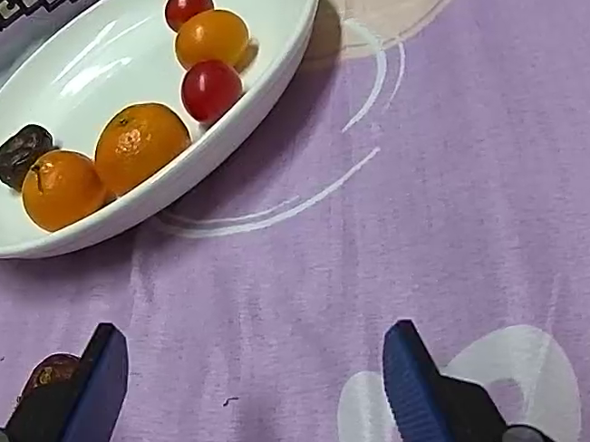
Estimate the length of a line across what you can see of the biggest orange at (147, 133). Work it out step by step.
Real span ~ 4.3 cm
Opposite edges: (97, 170), (176, 114)
Span in pixels = sqrt((176 - 97)**2 + (170 - 114)**2) = 97 px
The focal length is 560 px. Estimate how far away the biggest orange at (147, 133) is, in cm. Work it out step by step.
Distance = focal length * real span / span in pixels = 560 * 4.3 / 97 = 24.8 cm
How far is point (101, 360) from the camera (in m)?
0.105
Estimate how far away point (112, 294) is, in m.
0.232
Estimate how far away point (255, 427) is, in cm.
16.2
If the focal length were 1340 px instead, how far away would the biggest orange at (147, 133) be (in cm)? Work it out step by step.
Distance = focal length * real span / span in pixels = 1340 * 4.3 / 97 = 59.4 cm
